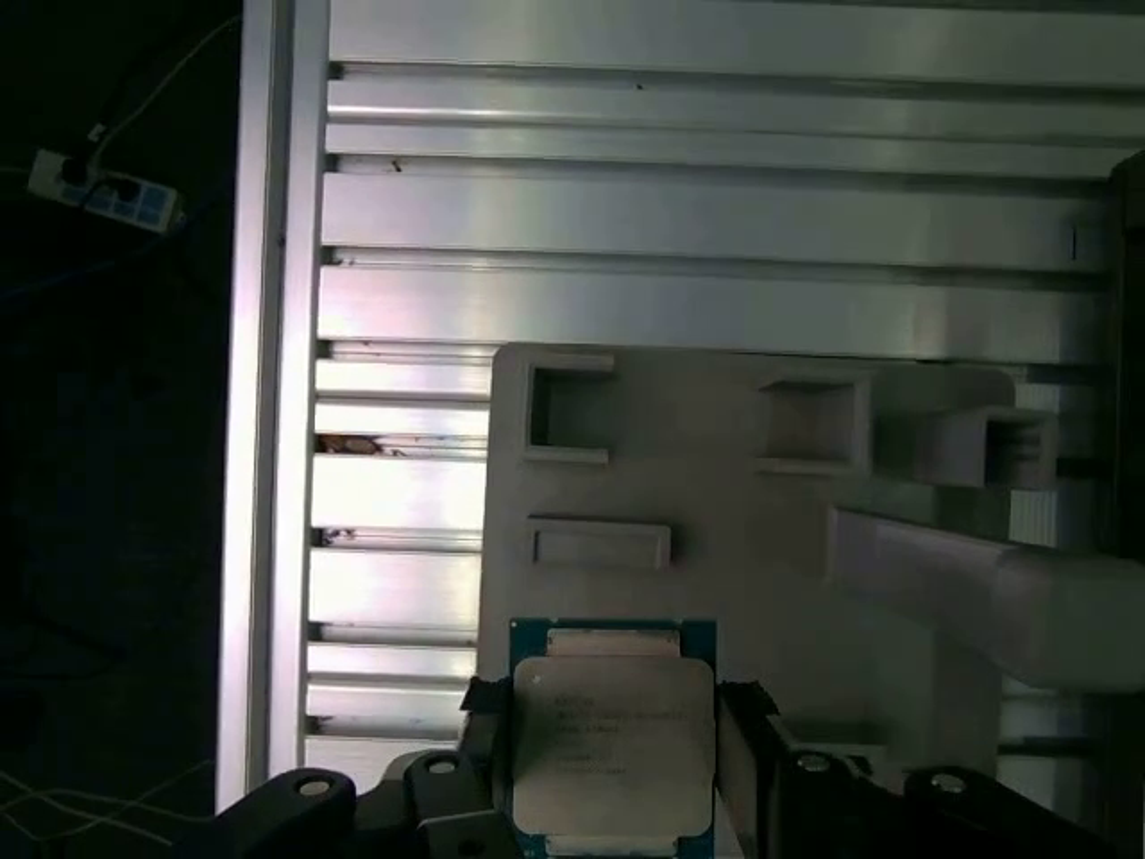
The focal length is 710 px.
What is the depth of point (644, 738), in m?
0.144
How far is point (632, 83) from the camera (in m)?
0.298
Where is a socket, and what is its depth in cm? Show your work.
Pixel: (152, 210)
Edge pixels: (99, 216), (112, 171)
Span in pixels = √((112 − 99)² + (216 − 171)²) = 47 px
Actual span ≈ 7.3 cm
Depth = focal length × actual span ÷ span in pixels = 710 × 7.3 ÷ 47 = 110.3 cm
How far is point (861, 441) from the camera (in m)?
0.252
